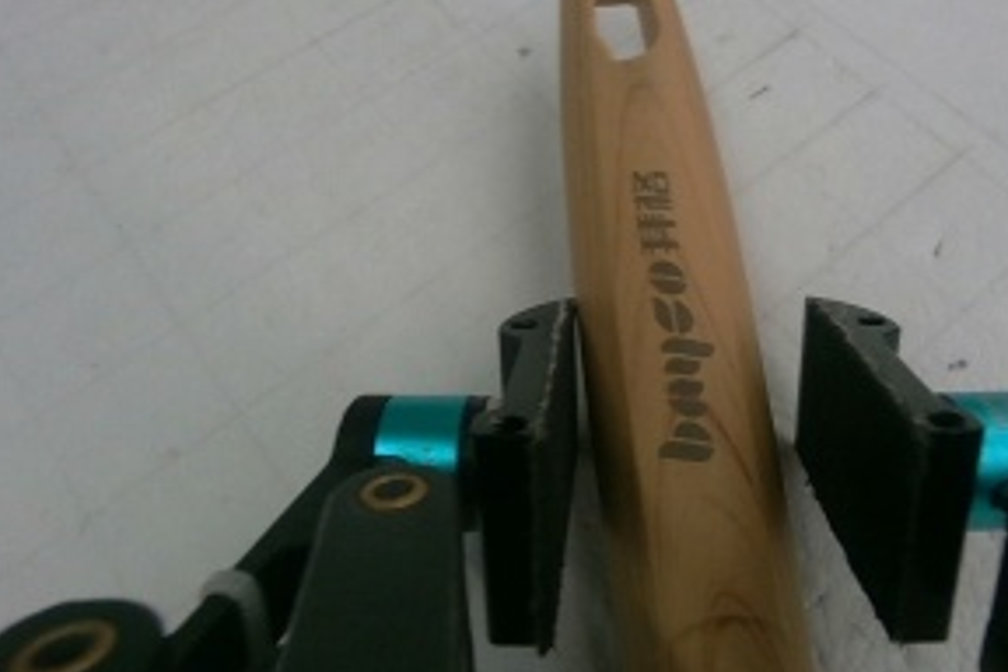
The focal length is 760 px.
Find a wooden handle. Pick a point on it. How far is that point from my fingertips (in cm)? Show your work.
Where the fingertips would meet: pixel (672, 379), depth ≈ 11.2 cm
Wooden handle: pixel (712, 628), depth ≈ 7.4 cm
Forward = object depth - fingertip depth = 7.4 - 11.2 = -3.8 cm
Right of the fingertips ≈ 0.1 cm
Down from the fingertips ≈ 2.2 cm
Straight-line distance = sqrt(forward^2 + right^2 + down^2) = sqrt((-3.8)^2 + 0.1^2 + 2.2^2) = 4.4 cm
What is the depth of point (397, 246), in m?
0.125
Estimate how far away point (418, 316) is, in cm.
12.0
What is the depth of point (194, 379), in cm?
11.5
